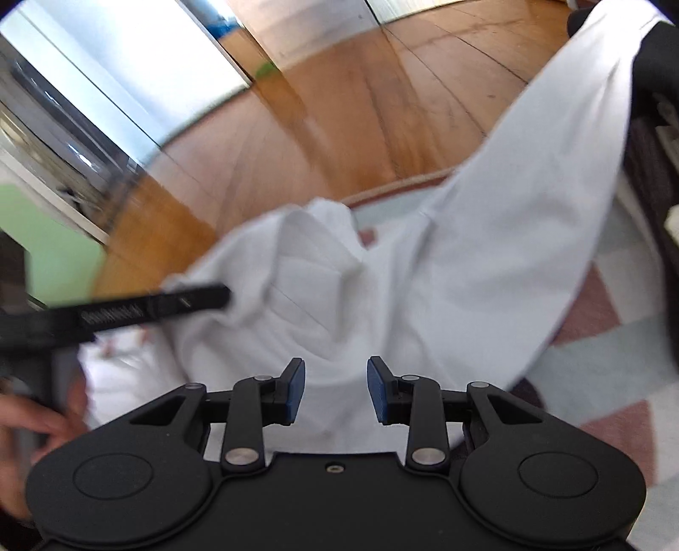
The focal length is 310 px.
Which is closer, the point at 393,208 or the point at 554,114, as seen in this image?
the point at 554,114

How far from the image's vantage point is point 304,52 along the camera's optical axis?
0.967 metres

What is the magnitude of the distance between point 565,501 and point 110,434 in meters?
0.094

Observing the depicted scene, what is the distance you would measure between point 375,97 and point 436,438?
61.3 centimetres

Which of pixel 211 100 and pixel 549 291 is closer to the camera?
pixel 549 291

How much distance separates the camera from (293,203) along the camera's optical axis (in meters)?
0.454

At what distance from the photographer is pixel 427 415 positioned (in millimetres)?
73

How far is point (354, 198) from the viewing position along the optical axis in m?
0.388

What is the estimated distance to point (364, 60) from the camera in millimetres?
675

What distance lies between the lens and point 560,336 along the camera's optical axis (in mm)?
195

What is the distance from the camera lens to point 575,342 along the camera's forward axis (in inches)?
7.32

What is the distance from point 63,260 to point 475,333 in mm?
1271

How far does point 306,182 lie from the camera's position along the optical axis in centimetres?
46.5

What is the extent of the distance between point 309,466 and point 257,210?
488 mm

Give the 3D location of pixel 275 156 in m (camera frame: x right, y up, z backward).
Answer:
(-0.109, 0.269, -0.577)

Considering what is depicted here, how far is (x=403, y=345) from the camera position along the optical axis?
232mm

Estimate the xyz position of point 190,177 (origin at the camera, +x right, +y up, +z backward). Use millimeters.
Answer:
(-398, 331, -802)

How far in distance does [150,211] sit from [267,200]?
599 mm

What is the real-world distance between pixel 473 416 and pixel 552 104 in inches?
7.95

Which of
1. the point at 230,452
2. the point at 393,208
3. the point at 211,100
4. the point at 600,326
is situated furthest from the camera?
the point at 211,100

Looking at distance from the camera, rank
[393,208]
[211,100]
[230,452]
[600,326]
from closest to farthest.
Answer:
1. [230,452]
2. [600,326]
3. [393,208]
4. [211,100]

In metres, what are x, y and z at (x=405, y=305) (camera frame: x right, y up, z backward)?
(0.057, -0.009, -0.239)
